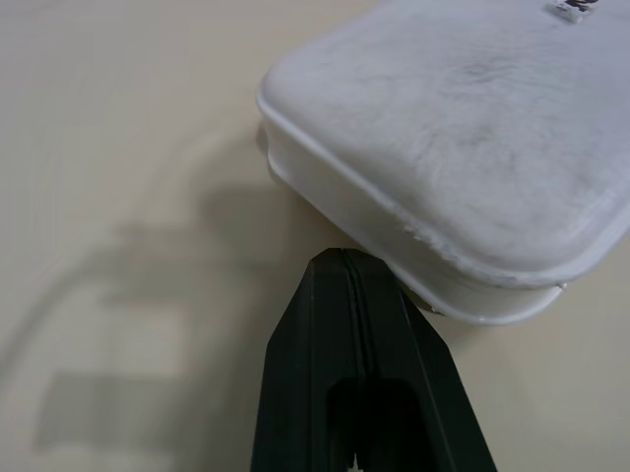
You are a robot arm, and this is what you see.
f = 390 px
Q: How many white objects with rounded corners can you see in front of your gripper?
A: There is one white object with rounded corners.
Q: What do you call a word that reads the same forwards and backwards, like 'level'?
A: A palindrome
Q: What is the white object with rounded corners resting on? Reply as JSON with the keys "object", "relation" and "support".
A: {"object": "white object with rounded corners", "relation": "on", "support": "pale beige surface"}
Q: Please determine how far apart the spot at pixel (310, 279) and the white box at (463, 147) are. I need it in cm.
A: About 3.8 cm
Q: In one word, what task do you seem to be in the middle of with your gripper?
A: Grasping
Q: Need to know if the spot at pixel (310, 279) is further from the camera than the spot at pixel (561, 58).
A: No
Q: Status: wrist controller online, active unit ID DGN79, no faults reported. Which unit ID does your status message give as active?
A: DGN79
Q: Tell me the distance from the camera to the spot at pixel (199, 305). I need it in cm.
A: About 10.2 cm
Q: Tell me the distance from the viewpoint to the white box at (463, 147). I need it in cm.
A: About 7.4 cm
